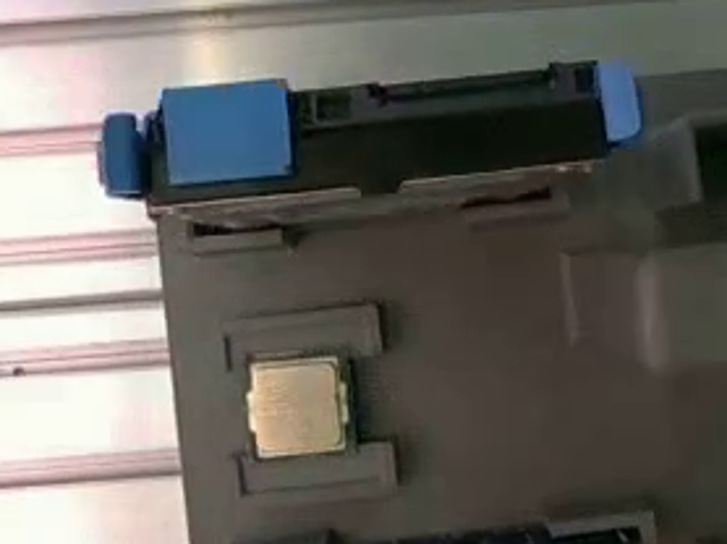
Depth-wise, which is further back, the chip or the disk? The chip
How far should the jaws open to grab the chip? 1.4 inches
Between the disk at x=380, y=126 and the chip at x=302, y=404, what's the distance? 6.2 inches
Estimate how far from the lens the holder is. 9.2 inches
